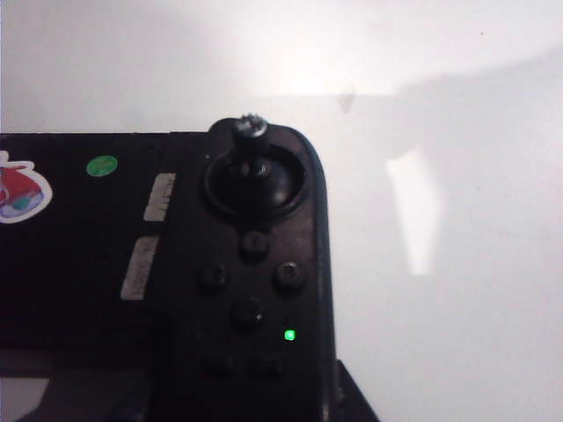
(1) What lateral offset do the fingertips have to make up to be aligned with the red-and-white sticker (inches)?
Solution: 2.8 in left
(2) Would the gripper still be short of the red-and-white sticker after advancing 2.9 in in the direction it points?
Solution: no
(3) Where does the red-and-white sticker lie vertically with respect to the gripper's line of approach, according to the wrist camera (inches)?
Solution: 0.8 in up
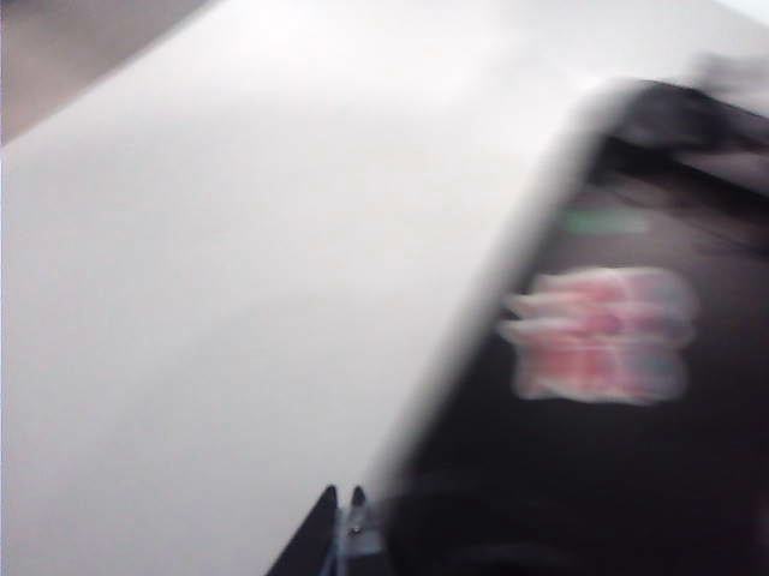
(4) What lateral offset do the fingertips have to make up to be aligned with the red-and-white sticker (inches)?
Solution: 2.6 in right
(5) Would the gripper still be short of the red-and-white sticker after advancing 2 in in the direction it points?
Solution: yes
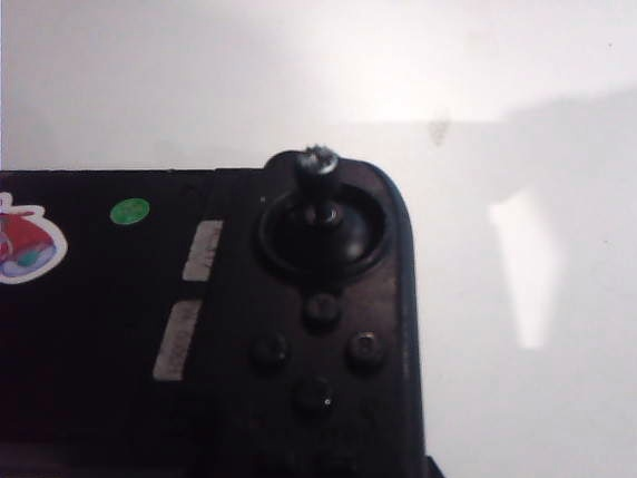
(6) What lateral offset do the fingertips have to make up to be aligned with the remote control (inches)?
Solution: 0.8 in left
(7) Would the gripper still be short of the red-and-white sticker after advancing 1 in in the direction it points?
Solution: yes
